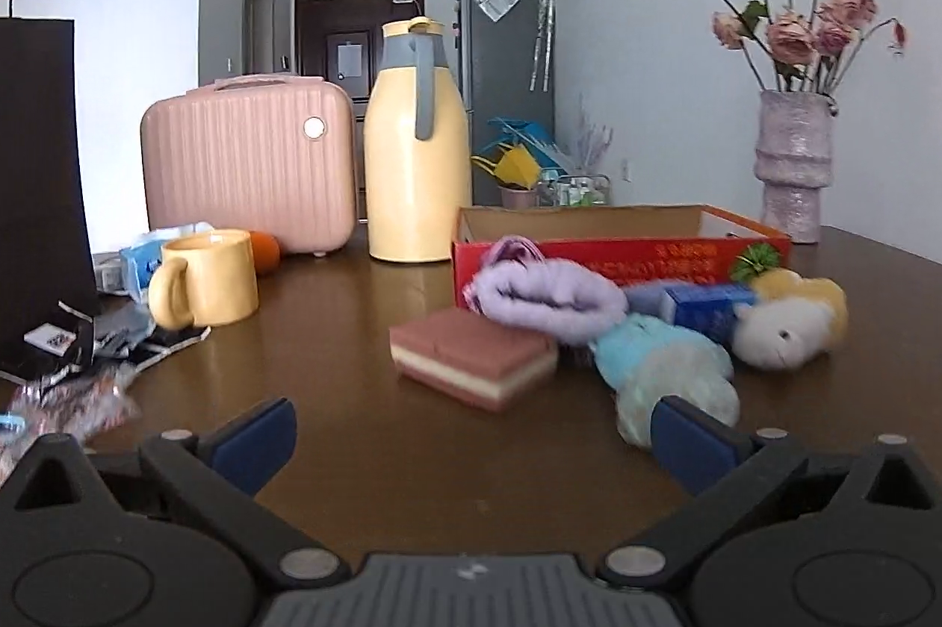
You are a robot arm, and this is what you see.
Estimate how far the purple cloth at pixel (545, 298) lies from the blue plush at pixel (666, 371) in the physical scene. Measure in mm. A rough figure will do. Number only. 112
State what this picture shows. A gripper faces a dark brown tabletop holding assorted household items, including a mug, a jug, a small case, a red box and soft toys.
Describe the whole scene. A dark brown table fills most of the view, with a black gripper with blue-tipped fingers in the foreground. On the table are a pink case, a yellow jug, a yellow mug, a layered brown and cream block, soft fuzzy items and an open red box. Behind them, a textured vase holds pink flowers against a pale wall, and a dark door stands in the background.
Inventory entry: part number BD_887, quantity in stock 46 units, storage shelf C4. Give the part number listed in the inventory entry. The part number is BD_887.
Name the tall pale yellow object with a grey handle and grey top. It is a thermos-style jug.
